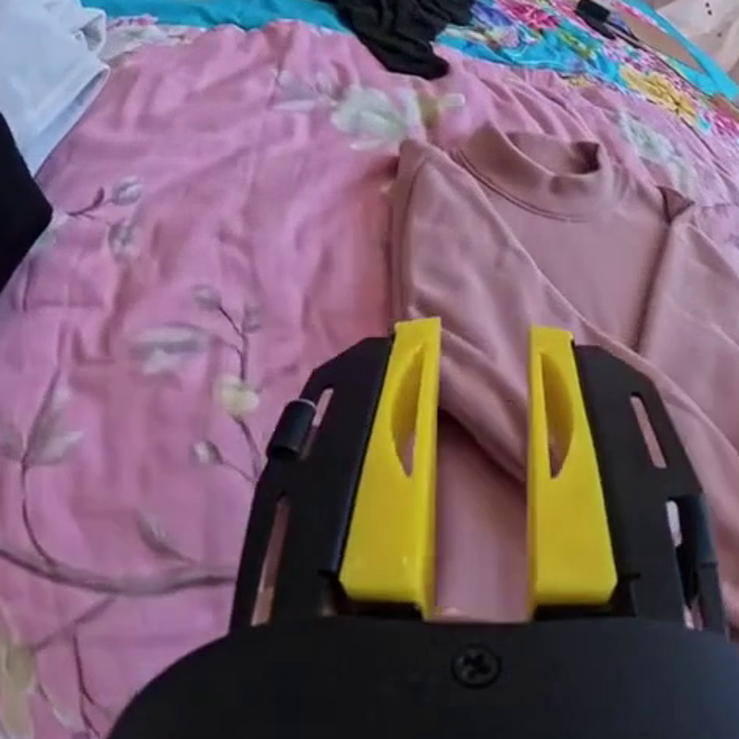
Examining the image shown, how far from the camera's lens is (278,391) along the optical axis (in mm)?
258

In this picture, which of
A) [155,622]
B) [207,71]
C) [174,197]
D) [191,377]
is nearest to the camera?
[155,622]

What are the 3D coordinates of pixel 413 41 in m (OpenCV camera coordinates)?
(0.032, -0.421, 0.473)

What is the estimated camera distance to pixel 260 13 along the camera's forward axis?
0.48 metres

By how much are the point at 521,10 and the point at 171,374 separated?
95.4 cm

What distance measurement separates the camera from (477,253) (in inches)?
12.02

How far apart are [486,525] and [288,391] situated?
0.13 m

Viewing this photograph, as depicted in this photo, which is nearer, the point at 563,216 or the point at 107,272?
the point at 107,272

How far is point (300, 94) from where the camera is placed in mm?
385

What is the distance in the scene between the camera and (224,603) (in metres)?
0.20

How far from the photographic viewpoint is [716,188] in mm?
464

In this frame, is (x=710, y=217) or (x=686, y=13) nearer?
(x=710, y=217)

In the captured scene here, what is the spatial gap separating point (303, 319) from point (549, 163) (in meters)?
0.31

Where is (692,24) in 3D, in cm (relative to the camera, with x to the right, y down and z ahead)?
(118.8, -137.6, 105.1)

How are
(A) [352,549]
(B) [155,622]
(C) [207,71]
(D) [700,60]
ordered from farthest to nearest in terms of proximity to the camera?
1. (D) [700,60]
2. (C) [207,71]
3. (B) [155,622]
4. (A) [352,549]

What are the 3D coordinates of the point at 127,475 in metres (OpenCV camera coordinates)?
(-0.131, 0.057, 0.220)

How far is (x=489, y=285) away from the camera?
0.964ft

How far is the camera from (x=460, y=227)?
0.32 metres

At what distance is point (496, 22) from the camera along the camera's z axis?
62.2 centimetres

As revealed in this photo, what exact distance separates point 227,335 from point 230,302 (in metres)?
0.02

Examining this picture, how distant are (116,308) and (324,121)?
0.25 metres
